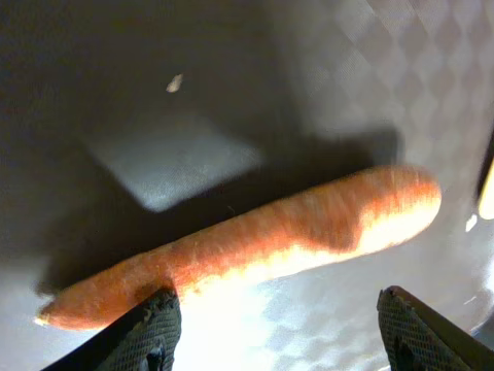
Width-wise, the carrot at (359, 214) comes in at 2 centimetres.
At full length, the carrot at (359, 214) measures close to 13 centimetres.
